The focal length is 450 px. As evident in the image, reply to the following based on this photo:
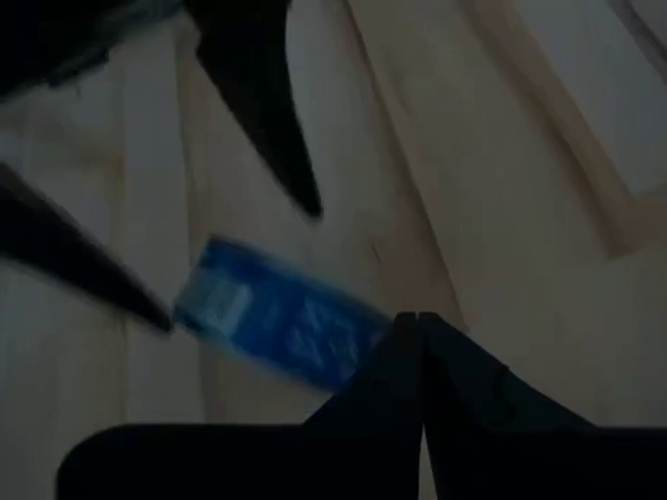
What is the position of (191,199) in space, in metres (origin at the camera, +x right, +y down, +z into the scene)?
(-0.089, -0.032, 0.295)

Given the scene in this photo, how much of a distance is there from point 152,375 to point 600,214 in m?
0.244

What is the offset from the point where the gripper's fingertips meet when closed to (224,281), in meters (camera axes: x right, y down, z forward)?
(-0.055, -0.009, 0.042)

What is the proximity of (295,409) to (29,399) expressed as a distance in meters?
0.169

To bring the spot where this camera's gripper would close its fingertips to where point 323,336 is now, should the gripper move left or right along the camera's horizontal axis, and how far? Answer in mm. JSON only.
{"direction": "left", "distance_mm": 23}

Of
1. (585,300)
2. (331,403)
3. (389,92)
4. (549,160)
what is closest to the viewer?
(331,403)

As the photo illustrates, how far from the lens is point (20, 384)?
28.4 cm

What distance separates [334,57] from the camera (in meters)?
0.300

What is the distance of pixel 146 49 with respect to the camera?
14.86 inches

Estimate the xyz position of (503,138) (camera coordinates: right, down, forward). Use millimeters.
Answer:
(91, -59, 233)

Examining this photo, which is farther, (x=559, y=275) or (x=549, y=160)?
(x=549, y=160)

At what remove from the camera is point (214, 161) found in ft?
0.985

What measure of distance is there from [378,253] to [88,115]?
27.4cm

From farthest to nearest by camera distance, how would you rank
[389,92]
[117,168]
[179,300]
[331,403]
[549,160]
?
[117,168] > [389,92] > [549,160] > [179,300] > [331,403]

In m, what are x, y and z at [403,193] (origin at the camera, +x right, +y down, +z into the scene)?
(0.038, -0.030, 0.242)

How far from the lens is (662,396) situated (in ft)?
0.543

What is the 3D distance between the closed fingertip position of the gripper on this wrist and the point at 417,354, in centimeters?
3.0

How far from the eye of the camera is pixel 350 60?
0.294 metres

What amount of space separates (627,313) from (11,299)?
1.189 feet

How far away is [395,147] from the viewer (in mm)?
255

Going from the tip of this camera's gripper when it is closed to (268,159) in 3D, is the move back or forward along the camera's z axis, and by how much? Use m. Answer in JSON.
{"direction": "forward", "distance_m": 0.049}

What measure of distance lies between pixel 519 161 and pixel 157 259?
0.216 metres

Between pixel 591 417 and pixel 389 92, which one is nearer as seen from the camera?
pixel 591 417

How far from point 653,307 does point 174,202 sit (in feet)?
0.887

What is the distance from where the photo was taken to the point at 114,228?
0.307 meters

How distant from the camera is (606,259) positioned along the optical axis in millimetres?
192

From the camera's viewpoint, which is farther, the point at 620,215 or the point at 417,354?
the point at 620,215
